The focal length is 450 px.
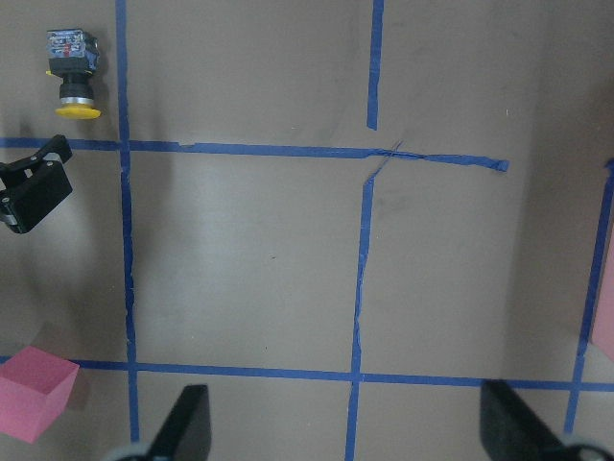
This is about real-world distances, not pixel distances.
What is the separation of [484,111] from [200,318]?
1.168ft

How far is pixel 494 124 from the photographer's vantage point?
432 mm

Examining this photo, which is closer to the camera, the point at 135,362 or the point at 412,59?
the point at 412,59

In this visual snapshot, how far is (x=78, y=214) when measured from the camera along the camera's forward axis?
18.03 inches

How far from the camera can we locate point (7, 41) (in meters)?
0.428

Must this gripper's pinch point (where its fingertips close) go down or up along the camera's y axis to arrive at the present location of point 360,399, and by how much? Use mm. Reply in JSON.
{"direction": "down", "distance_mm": 127}

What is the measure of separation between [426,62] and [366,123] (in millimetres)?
79

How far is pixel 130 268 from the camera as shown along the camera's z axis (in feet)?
1.535

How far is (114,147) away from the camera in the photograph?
0.444m

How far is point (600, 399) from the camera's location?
1.596 ft

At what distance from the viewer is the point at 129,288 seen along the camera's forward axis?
47.2 cm

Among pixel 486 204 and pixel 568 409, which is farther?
pixel 568 409

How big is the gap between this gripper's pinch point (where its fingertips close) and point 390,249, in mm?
310

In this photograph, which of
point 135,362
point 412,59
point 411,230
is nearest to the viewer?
point 412,59

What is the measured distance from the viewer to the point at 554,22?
1.355 feet

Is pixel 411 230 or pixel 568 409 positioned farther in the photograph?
pixel 568 409

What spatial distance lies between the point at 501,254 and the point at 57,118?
1.535 feet

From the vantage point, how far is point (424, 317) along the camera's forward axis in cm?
47.2

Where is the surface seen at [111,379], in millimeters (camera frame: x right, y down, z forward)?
(-218, 164, 493)

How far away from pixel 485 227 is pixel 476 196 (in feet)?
0.110

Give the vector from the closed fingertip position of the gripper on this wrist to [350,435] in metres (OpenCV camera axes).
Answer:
(0.035, 0.171, 0.341)

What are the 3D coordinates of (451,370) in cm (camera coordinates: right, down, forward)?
(15.5, 15.0, 48.3)

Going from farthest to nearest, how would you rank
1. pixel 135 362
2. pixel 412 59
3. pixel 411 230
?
1. pixel 135 362
2. pixel 411 230
3. pixel 412 59

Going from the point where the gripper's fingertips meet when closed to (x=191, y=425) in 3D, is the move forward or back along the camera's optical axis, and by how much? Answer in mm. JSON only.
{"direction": "back", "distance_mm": 36}

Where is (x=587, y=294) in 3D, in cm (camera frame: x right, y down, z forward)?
(29.2, 6.5, 46.4)

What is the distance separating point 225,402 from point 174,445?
1.357 feet

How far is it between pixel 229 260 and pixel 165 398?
0.177m
